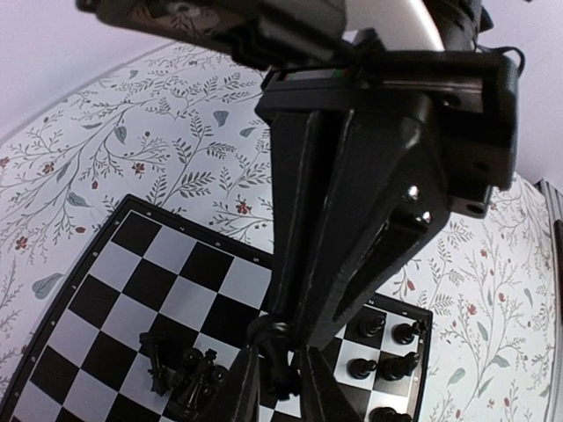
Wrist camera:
[INFO] farther from camera (the spot at (274, 222) vs the spot at (312, 390)): the spot at (274, 222)
[INFO] the spot at (388, 283) → the spot at (477, 222) length: 17 cm
[INFO] the spot at (84, 345) to the spot at (274, 222) straight line: 17 cm
[INFO] estimated depth of the spot at (84, 345): 16 cm
[INFO] camera-to-spot at (388, 283) distance: 25 cm
[INFO] lens-to-spot at (442, 117) distance: 8 cm
